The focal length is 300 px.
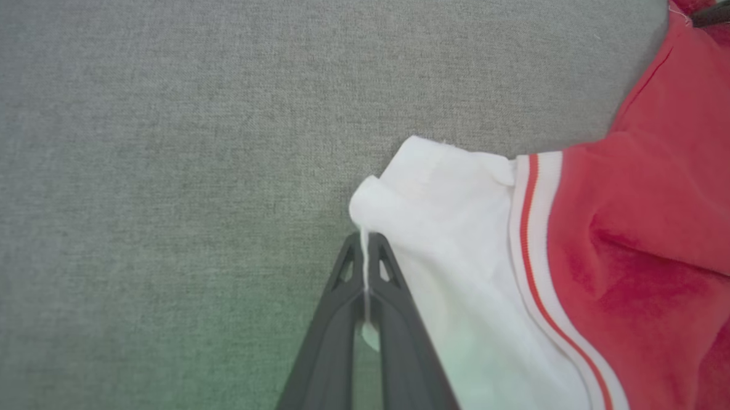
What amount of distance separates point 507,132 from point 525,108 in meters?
0.018

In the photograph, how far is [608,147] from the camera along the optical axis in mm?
139

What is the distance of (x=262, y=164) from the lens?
12.7 cm

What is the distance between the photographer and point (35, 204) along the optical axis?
11.3 cm

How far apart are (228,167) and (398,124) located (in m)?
0.077

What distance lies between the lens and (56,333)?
105 mm

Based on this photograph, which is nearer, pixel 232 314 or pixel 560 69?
pixel 232 314

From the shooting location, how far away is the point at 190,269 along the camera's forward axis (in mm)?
115

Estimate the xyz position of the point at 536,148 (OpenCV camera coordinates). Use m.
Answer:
(0.082, -0.027, 0.141)

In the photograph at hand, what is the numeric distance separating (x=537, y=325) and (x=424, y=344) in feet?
0.257

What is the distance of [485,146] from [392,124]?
0.146 feet

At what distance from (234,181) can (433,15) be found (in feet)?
0.449

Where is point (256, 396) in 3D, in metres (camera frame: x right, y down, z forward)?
(-0.038, 0.068, 0.109)

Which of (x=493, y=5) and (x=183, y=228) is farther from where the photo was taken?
(x=493, y=5)

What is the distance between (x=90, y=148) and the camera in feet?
0.397

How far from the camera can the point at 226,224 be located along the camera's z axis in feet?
0.393

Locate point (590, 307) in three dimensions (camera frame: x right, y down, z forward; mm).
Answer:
(94, 43, 123)

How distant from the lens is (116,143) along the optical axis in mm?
123

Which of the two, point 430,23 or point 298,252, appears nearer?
point 298,252

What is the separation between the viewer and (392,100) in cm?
14.2
